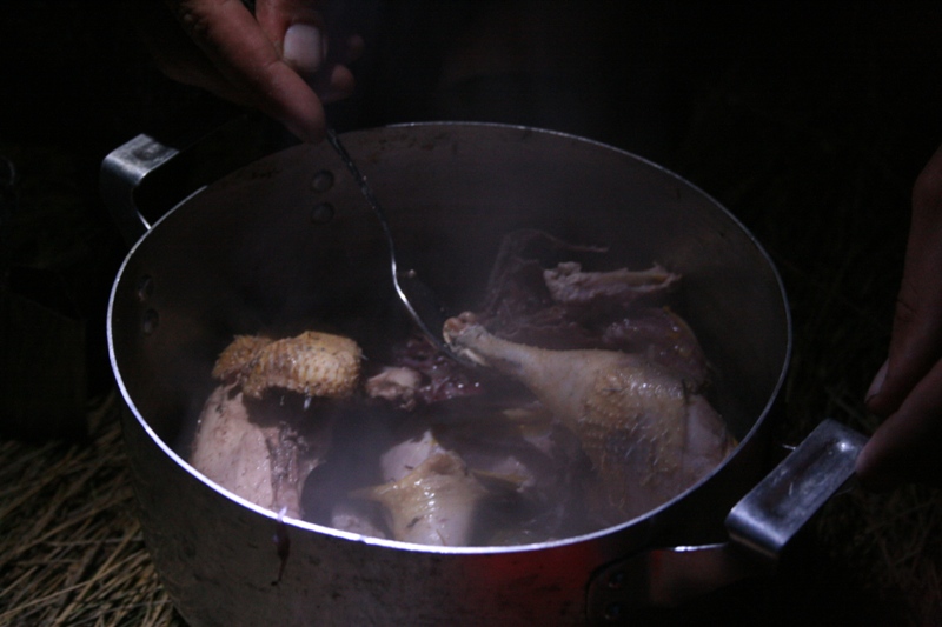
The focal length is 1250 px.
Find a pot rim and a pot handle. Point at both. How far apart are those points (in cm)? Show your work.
Pot rim: pixel (469, 549), depth ≈ 42.4 cm
Pot handle: pixel (742, 526), depth ≈ 41.2 cm
Offset in the image plane ≈ 9.1 cm
Depth offset = 42.4 - 41.2 = 1.2 cm
Distance = √(offset in the image plane² + depth offset²) = √(9.1² + 1.2²) = 9.2 cm
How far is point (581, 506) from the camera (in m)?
0.561
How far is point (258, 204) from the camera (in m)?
0.630
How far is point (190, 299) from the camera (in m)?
0.617
